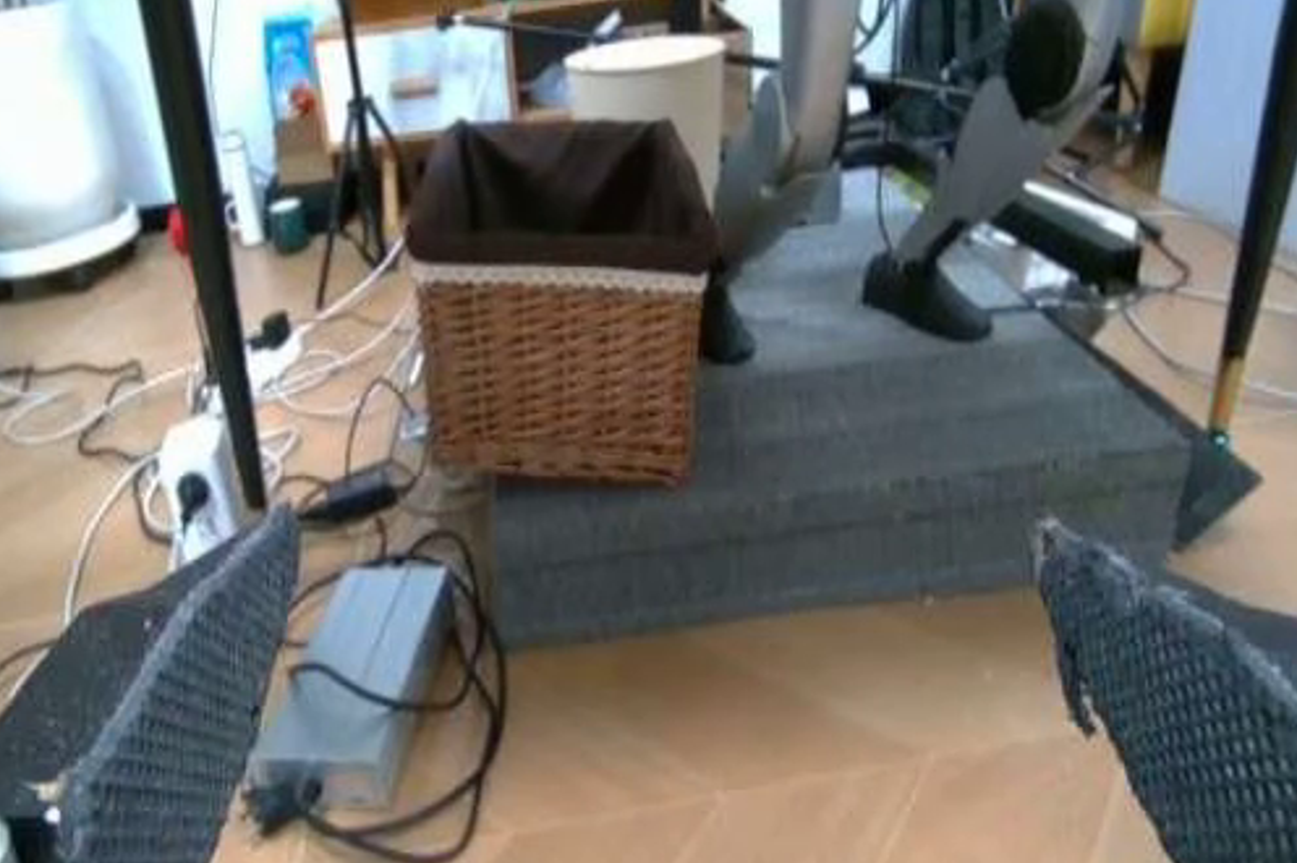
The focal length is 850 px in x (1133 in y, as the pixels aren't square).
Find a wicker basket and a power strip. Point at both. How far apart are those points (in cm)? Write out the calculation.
Wicker basket: pixel (560, 372), depth ~ 91.8 cm
Power strip: pixel (338, 741), depth ~ 84.2 cm
Gap across the image ~ 36.0 cm
Depth gap = 91.8 - 84.2 = 7.6 cm
Straight-line distance = sqrt(gap across the image**2 + depth gap**2) = sqrt(36.0**2 + 7.6**2) = 36.8 cm
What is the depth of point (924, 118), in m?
1.950
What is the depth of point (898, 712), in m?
0.849
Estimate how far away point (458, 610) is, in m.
1.033
